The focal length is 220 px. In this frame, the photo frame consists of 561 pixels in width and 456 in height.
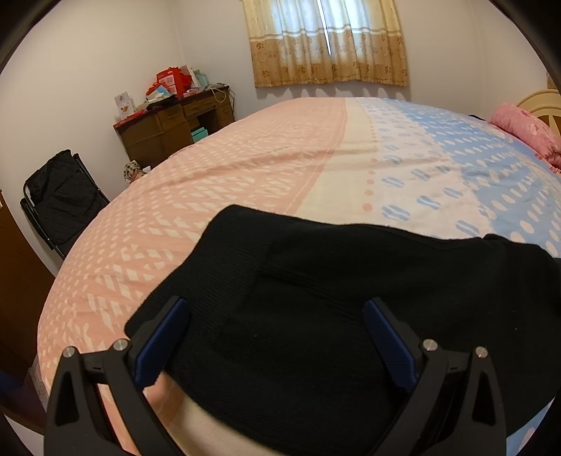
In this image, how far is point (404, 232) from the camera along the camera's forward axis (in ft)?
0.46

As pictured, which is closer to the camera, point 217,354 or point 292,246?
point 217,354

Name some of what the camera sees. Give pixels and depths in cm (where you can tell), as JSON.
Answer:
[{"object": "wooden desk", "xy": [175, 123], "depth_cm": 143.7}, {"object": "pink pillow", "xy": [526, 130]}, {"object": "curtained window", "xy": [330, 42]}, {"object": "black folding chair", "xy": [60, 196]}]

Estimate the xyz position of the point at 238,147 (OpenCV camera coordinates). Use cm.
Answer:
(-6.9, -17.7, 38.9)

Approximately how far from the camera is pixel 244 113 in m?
2.17

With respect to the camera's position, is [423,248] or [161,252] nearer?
[423,248]

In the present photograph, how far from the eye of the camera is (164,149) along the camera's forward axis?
1428 millimetres

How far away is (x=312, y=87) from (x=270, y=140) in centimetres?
195.6

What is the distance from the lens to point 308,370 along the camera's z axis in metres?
0.09

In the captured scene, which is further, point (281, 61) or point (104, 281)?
point (281, 61)

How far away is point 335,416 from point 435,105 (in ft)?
8.24

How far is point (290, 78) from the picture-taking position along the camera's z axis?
5.610ft

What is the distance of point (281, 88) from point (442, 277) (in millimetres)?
2378

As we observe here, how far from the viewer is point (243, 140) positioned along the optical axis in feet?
1.42

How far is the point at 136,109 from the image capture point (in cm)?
133.0

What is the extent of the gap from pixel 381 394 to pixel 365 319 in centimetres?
4.1

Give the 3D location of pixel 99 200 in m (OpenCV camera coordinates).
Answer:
(-1.282, -0.279, 1.177)

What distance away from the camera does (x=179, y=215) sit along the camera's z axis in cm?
22.0
